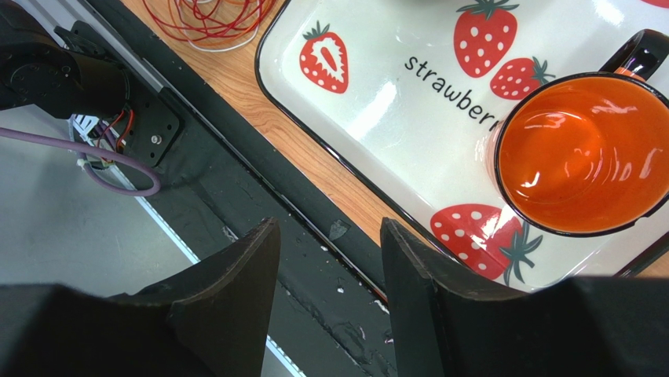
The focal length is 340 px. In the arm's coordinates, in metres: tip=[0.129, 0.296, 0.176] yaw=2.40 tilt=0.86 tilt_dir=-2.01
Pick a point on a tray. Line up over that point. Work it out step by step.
Tray: at (379, 71)
Going straight down, the gripper lands at: (389, 195)
Gap right in the picture ≈ -0.011 m
Gap up in the picture ≈ 0.109 m
Picture right, in the arm's axes = (cos(yaw), sin(yaw)) = (cos(2.40), sin(2.40)) = (-0.737, 0.675)
Picture up, in the arm's axes = (-sin(yaw), cos(yaw)) = (-0.675, -0.737)
Move = gap right × picture right + gap up × picture up = -0.011 × (-0.737, 0.675) + 0.109 × (-0.675, -0.737) = (-0.065, -0.088) m
Goal = tip + move = (0.129, 0.296) + (-0.065, -0.088) = (0.064, 0.208) m
Length of the move = √((-0.065)² + (-0.088)²) = 0.109 m
Lined up before the move (within 0.02 m)? 0.109 ≥ 0.02, so no
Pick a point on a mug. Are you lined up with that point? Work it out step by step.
Mug: at (579, 140)
Going straight down, the gripper lands at: (389, 195)
Gap right in the picture ≈ 0.141 m
Gap up in the picture ≈ 0.043 m
Picture right, in the arm's axes = (cos(yaw), sin(yaw)) = (cos(2.40), sin(2.40)) = (-0.737, 0.675)
Picture up, in the arm's axes = (-sin(yaw), cos(yaw)) = (-0.675, -0.737)
Move = gap right × picture right + gap up × picture up = 0.141 × (-0.737, 0.675) + 0.043 × (-0.675, -0.737) = (-0.133, 0.063) m
Goal = tip + move = (0.129, 0.296) + (-0.133, 0.063) = (-0.004, 0.359) m
Length of the move = √((-0.133)² + 0.063²) = 0.147 m
Lined up (within 0.02 m)? 0.147 ≥ 0.02, so no
